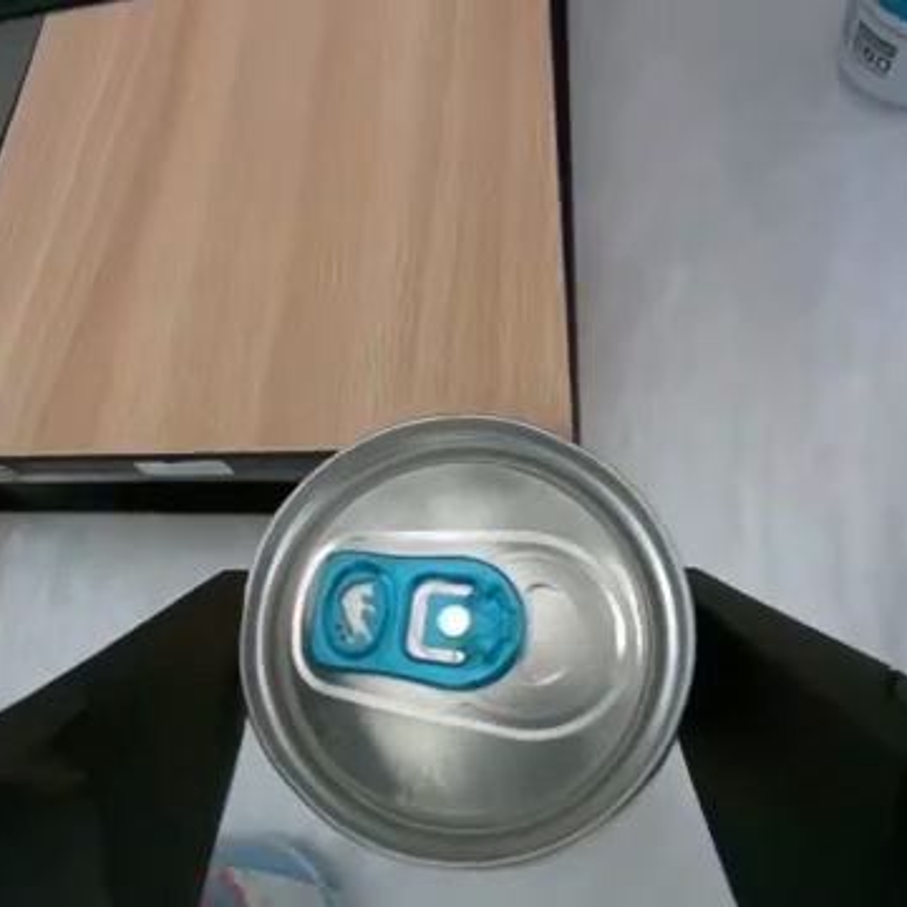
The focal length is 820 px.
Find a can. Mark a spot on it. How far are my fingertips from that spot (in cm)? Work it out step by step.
Where the fingertips would meet: at (438, 604), depth ≈ 11.0 cm
Can: at (464, 646), depth ≈ 9.0 cm
Ahead = object depth - fingertip depth = 9.0 - 11.0 = -2.0 cm
Right of the fingertips ≈ 0.1 cm
Down from the fingertips ≈ 0.1 cm
Total distance = √(ahead² + right² + down²) = √((-2.0)² + 0.1² + 0.1²) = 2.0 cm
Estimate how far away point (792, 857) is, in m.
0.074
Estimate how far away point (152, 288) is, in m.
0.237
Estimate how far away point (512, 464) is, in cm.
9.8
